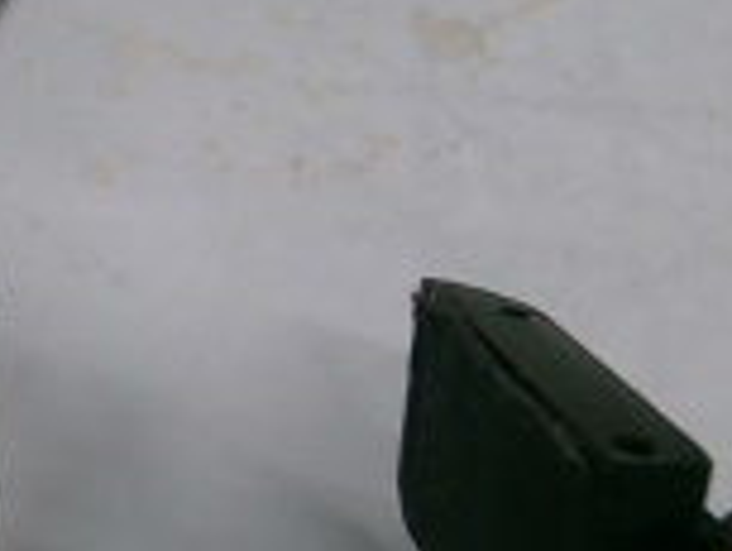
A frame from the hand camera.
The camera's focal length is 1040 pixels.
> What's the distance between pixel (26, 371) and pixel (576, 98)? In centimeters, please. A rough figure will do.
9 cm
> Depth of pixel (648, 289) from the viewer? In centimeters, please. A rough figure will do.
15 cm
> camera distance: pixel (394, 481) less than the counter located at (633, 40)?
Yep
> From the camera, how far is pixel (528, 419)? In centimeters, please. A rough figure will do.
8 cm
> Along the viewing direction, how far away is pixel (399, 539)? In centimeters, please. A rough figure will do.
12 cm
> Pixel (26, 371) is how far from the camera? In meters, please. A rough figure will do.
0.12 m
